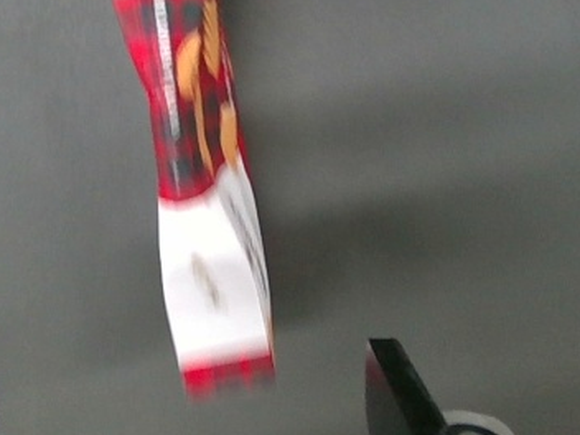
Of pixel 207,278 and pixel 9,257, pixel 9,257 is lower.
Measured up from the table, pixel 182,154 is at 11 cm.
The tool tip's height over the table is 22 cm.
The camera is 37 cm above the table.
